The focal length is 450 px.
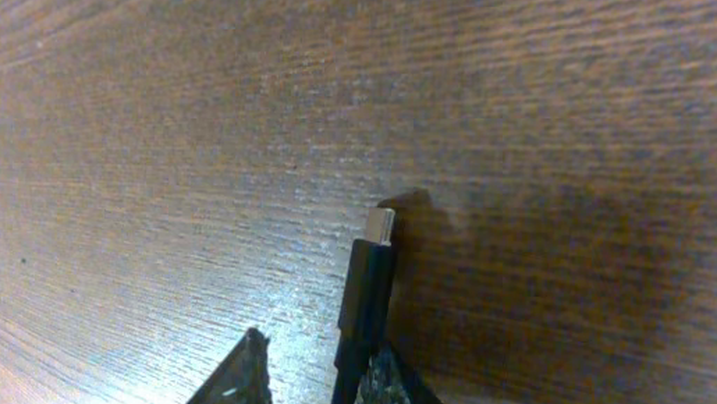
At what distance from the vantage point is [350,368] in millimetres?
91

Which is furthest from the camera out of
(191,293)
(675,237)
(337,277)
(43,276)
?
(43,276)

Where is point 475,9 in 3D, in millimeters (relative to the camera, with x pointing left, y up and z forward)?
(-20, 33, 77)

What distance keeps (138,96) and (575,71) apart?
12.5 cm

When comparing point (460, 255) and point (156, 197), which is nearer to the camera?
point (460, 255)

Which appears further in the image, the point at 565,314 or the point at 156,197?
the point at 156,197

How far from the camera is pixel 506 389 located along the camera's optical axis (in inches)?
3.36

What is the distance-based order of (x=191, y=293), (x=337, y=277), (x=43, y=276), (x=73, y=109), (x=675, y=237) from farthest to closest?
(x=43, y=276)
(x=73, y=109)
(x=191, y=293)
(x=337, y=277)
(x=675, y=237)

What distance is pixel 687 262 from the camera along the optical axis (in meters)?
0.07

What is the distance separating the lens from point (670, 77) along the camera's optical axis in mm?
65

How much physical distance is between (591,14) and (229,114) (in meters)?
0.08

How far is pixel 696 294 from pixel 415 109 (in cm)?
5.1

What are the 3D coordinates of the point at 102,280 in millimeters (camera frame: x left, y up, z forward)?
(103, -32, 173)

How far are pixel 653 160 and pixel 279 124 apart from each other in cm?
7.3

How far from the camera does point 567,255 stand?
76mm

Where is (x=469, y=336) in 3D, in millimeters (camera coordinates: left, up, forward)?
(-21, -25, 88)

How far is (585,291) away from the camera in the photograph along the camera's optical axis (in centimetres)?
7.5

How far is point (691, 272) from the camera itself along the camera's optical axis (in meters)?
0.07

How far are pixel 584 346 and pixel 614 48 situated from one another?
4.6 centimetres

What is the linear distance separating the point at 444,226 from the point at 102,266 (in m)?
0.15

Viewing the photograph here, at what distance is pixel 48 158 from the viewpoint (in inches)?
7.36

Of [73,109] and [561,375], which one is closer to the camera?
[561,375]

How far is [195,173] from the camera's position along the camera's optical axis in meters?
0.13
